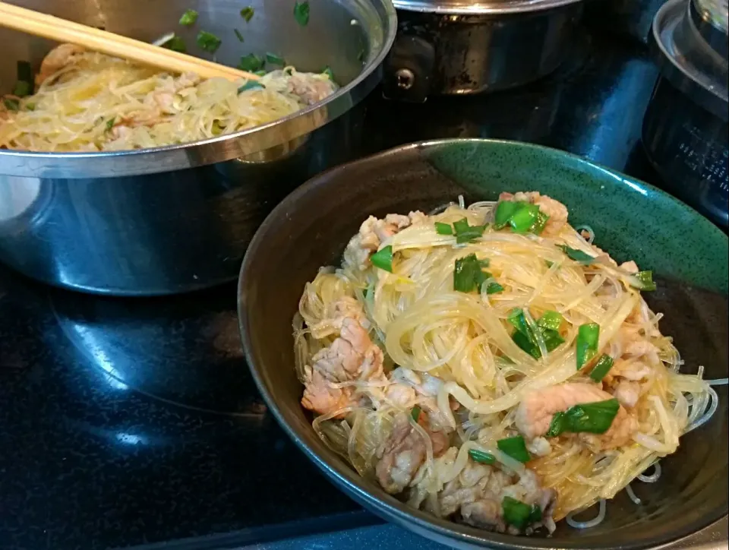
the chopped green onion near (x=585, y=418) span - 0.025 m.
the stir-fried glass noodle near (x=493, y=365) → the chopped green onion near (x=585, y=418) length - 0.038 m.
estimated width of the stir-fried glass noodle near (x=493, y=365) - 0.146 m.
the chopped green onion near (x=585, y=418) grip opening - 0.010 m.
